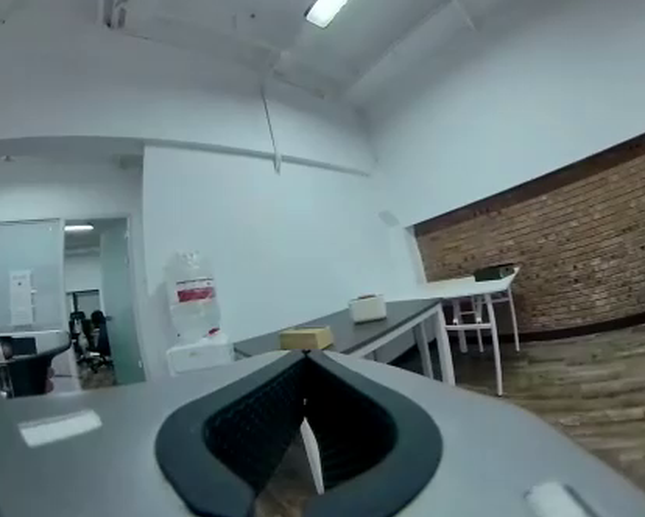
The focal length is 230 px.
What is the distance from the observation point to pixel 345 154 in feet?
7.161

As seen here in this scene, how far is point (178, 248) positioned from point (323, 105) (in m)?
1.975

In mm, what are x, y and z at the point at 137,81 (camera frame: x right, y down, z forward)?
(-1293, -1219, 1136)

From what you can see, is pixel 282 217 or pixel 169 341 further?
pixel 282 217

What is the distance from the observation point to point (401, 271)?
7.600 feet

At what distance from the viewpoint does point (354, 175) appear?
226.9cm

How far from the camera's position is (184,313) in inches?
38.71

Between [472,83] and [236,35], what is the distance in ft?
6.592

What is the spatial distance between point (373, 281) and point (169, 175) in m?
1.791

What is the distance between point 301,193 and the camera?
183.8 cm

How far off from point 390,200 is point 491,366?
5.897ft

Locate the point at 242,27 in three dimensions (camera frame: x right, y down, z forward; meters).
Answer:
(-0.655, -1.896, 1.385)

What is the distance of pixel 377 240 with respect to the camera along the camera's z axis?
2258 mm

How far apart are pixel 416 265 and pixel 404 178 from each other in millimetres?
889

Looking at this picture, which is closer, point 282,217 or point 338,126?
point 282,217

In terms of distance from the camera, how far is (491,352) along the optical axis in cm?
173.3

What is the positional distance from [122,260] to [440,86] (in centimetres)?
407.3

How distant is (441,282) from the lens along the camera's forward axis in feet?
6.425

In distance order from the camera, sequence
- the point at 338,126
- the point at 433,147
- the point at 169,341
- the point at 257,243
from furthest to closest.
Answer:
the point at 338,126
the point at 433,147
the point at 257,243
the point at 169,341

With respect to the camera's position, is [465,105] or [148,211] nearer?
[148,211]

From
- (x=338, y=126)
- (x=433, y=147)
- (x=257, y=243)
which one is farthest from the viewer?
(x=338, y=126)

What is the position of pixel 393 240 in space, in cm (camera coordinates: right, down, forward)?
(72.8, -17.9, 238.2)

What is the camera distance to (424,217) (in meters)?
2.163
